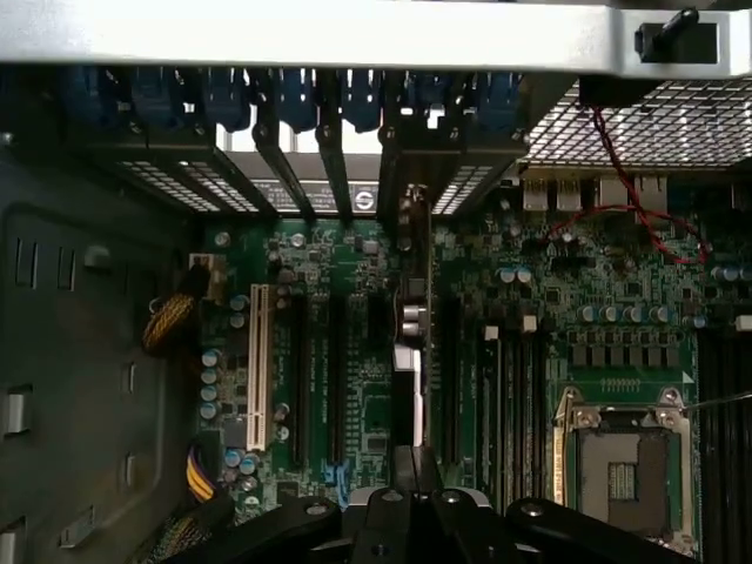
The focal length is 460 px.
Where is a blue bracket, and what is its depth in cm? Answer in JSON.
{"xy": [361, 82], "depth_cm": 13.3}
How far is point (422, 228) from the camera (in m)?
0.204
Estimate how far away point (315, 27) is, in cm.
10.6
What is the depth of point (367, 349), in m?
0.254
